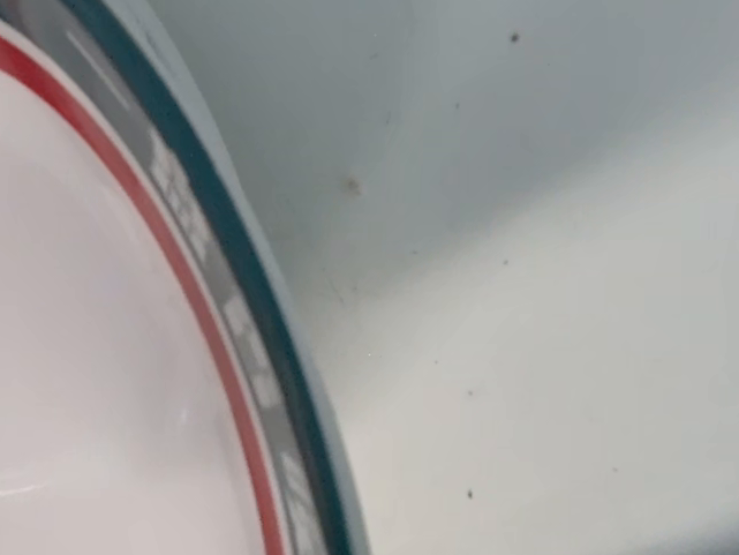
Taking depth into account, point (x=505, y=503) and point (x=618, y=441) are 0.9 inches apart.
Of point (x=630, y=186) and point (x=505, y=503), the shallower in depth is point (x=630, y=186).
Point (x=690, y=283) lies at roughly 4.7 inches from the camera.
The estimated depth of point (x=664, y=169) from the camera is 4.5 inches.
